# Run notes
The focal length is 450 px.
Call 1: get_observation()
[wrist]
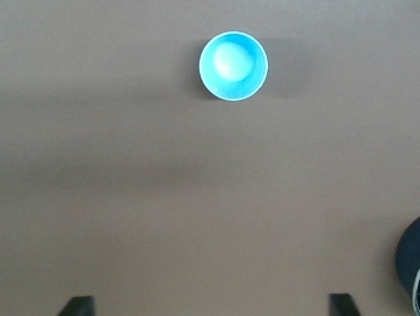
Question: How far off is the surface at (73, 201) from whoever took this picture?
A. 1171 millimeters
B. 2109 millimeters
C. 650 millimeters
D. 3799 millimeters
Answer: C.

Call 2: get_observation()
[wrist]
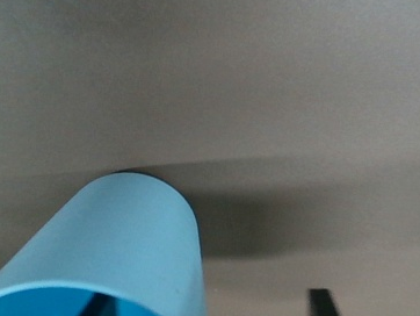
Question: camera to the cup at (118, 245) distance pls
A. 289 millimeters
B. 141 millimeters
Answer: B.

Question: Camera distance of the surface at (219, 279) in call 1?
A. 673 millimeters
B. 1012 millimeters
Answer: A.

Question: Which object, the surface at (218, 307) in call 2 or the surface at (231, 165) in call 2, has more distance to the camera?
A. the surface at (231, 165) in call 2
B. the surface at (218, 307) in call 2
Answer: B.

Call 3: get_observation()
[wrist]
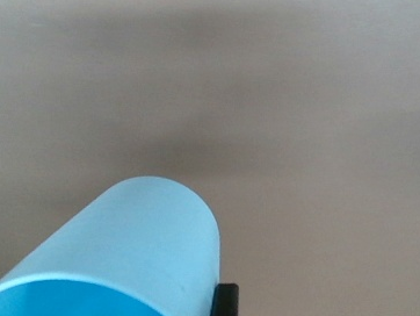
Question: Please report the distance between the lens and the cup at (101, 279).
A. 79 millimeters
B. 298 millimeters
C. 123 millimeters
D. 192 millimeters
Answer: C.

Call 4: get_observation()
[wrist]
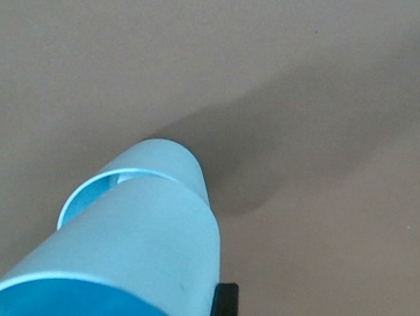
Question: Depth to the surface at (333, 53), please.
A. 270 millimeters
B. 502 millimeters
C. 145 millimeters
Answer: A.

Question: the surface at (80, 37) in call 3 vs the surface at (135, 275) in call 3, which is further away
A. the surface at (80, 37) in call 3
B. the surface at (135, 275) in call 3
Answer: A.

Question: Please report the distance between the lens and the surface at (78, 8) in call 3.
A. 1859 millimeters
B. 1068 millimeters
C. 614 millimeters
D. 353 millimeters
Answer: D.

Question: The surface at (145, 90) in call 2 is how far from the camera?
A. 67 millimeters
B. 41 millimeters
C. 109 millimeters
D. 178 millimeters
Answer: D.

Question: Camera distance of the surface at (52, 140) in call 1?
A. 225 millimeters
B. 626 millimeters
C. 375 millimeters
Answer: B.

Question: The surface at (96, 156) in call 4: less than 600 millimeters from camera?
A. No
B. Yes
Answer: B.

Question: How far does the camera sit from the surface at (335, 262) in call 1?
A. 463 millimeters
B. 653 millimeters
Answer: B.

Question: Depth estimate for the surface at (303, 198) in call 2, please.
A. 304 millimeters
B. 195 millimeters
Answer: B.

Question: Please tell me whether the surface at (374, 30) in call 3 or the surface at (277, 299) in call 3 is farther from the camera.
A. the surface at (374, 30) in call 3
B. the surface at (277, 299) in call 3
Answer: B.

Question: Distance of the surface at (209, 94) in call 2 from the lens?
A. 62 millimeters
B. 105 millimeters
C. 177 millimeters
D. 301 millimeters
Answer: C.

